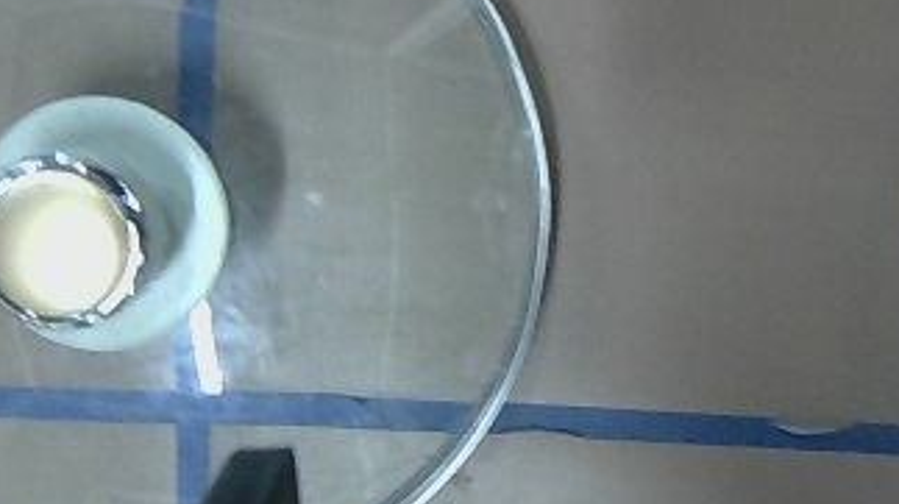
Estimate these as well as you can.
remaining stroke from the gripper tips to the lid near (143, 165) (mm) = 179
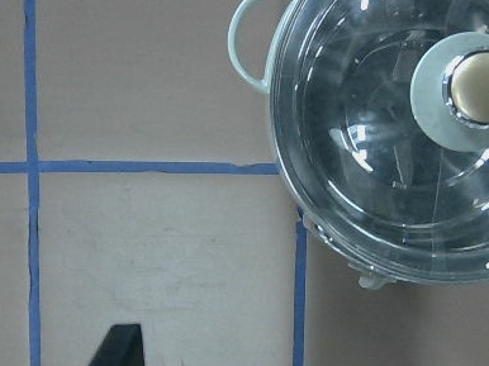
remaining stroke from the gripper tips to the lid (mm) = 181
